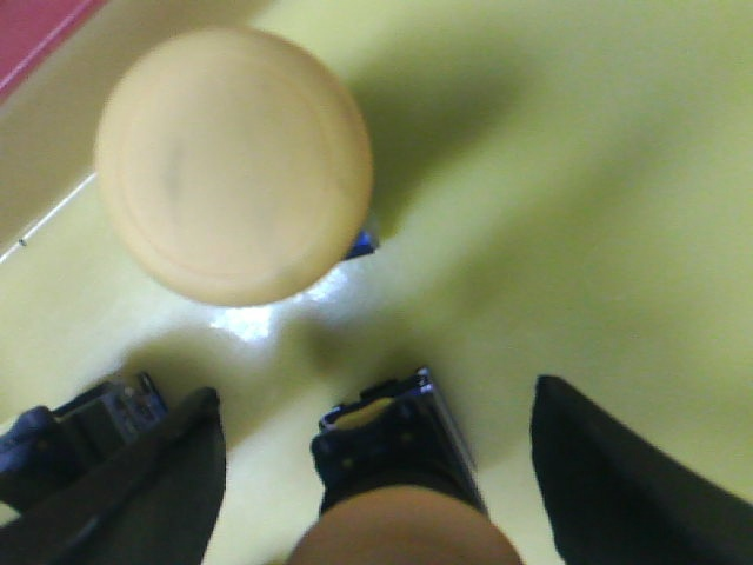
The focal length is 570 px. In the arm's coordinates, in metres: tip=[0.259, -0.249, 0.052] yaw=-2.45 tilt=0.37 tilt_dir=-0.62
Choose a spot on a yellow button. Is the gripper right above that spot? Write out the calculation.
Yellow button: pixel (233, 152)
Where the gripper would land: (383, 426)
Offset right in the image ~ -0.015 m
Offset up in the image ~ 0.049 m
Image right, in the arm's axes = (cos(yaw), sin(yaw)) = (cos(-2.45), sin(-2.45)) = (-0.770, -0.638)
Image up, in the arm's axes = (-sin(yaw), cos(yaw)) = (0.638, -0.770)
Move = offset right * image right + offset up * image up = -0.015 * (-0.770, -0.638) + 0.049 * (0.638, -0.770) = (0.043, -0.028) m
Target = tip + move = (0.259, -0.249) + (0.043, -0.028) = (0.302, -0.277) m
Length of the move = sqrt(0.043**2 + (-0.028)**2) = 0.051 m
Lined up (within 0.02 m)? 0.051 >= 0.02, so no
